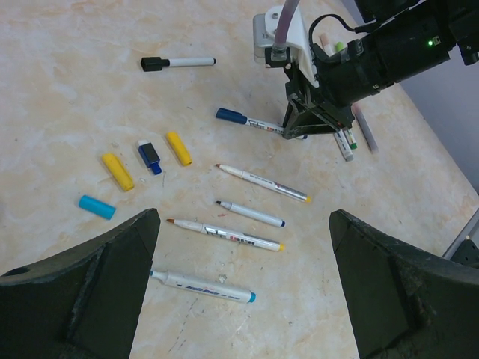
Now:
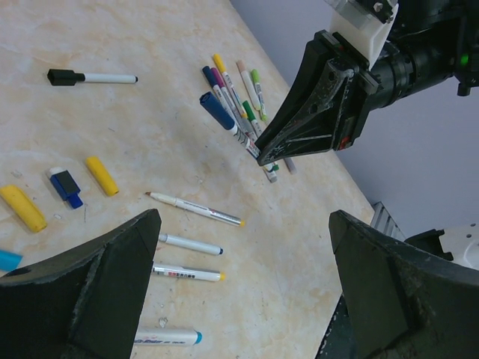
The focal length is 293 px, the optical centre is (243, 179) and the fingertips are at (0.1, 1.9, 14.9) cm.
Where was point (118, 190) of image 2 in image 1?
[191, 161]
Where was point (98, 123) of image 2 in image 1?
[179, 102]
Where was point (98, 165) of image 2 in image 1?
[176, 139]
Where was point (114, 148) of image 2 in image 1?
[191, 124]
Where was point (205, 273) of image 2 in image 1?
[264, 242]
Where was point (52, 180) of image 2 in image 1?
[139, 150]
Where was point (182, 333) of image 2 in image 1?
[238, 290]
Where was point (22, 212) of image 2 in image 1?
[116, 175]
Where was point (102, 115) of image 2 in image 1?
[183, 95]
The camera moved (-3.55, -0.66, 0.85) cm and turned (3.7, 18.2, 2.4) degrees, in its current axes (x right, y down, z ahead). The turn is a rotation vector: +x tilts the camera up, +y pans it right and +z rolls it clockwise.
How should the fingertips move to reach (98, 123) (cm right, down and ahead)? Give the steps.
In image 1: (179, 102)
Lens distortion: small
Corrected for the turn = (179, 102) rotated by (-3.7, -18.2, -2.4) degrees = (69, 118)
Shift in x = 69 − 98 = -29 px
Pixels from centre = 69 − 243 = -174 px
Depth = (focal length × move right − pixels from centre × move ahead) / shift = (293 × (-3.55) − (-174) × 0.85) / (-29) = (-1040.15 − (-147.9)) / (-29) = -892.25 / (-29) = 30.8 cm
Right of the camera ≈ -15.4 cm
Down from the camera ≈ -6.0 cm
From the fingertips = (right, down, depth) − fingertips = (-15.4, -6.0, 30.8) − (0.1, 1.9, 14.9) = (-15.5, -7.9, 15.9) cm
If I closed now, would that point be between the fingertips? no
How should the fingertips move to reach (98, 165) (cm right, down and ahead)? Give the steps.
In image 1: (176, 139)
Lens distortion: small
Corrected for the turn = (176, 139) rotated by (-3.7, -18.2, -2.4) degrees = (66, 159)
Shift in x = 66 − 98 = -32 px
Pixels from centre = 66 − 243 = -177 px
Depth = (focal length × move right − pixels from centre × move ahead) / shift = (293 × (-3.55) − (-177) × 0.85) / (-32) = (-1040.15 − (-150.45)) / (-32) = -889.7 / (-32) = 27.8 cm
Right of the camera ≈ -13.9 cm
Down from the camera ≈ -1.4 cm
From the fingertips = (right, down, depth) − fingertips = (-13.9, -1.4, 27.8) − (0.1, 1.9, 14.9) = (-14.0, -3.3, 12.9) cm
If I closed now, would that point be between the fingertips? no
